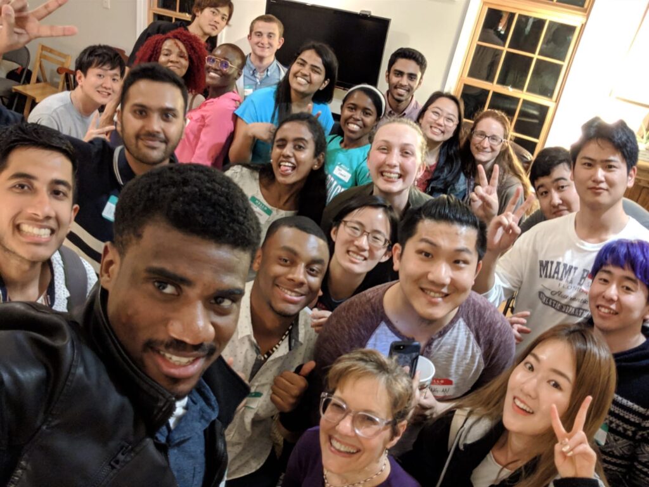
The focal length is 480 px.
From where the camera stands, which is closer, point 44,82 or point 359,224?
point 359,224

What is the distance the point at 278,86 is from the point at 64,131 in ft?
3.94

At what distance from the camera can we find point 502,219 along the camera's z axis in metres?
1.90

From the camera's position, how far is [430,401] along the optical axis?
4.76 ft

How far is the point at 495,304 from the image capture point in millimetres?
2018

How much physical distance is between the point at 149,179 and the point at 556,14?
558cm

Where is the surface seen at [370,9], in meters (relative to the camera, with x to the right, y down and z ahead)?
(0.54, -2.74, 5.60)

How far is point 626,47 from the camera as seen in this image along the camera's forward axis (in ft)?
15.8

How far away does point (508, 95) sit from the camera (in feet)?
18.3

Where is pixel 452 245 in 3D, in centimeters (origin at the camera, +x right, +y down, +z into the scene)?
(39, 1, 146)

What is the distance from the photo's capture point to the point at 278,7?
580 cm

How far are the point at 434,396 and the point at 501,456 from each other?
30cm

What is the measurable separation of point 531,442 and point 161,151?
1.61m

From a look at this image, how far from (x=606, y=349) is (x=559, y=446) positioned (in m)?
0.32

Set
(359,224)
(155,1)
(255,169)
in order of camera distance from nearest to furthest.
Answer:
(359,224) < (255,169) < (155,1)

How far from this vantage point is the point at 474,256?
1503 mm

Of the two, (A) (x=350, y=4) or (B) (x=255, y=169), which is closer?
(B) (x=255, y=169)

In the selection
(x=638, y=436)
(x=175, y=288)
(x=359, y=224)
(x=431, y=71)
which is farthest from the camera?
(x=431, y=71)

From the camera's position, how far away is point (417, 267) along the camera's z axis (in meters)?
1.47

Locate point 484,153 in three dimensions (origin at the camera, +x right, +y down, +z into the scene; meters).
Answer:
(0.97, -0.55, 2.91)

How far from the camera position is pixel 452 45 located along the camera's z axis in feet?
17.7

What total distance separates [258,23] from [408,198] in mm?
2336
